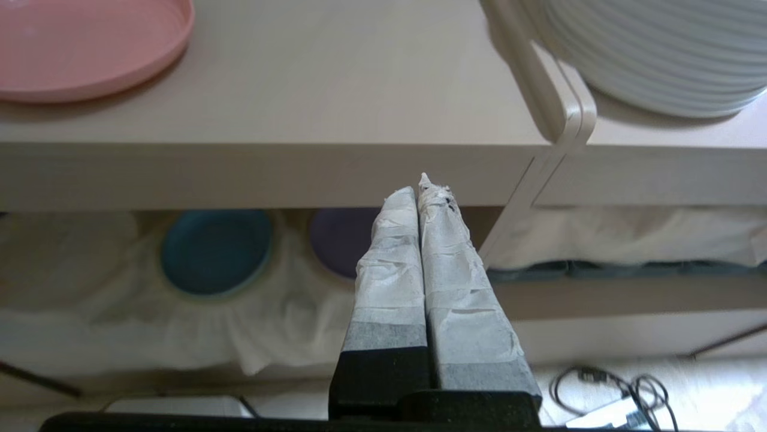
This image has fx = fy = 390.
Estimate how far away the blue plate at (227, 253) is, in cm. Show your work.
Real size ≈ 19.5 cm
Edge pixels: (160, 253), (269, 253)
Size in the image = 269 - 160 = 109 px
Depth = focal length · real size / size in the image = 390 · 19.5 / 109 = 69.8 cm
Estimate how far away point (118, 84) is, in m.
0.289
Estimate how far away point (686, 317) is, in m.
0.852
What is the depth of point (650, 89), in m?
0.337
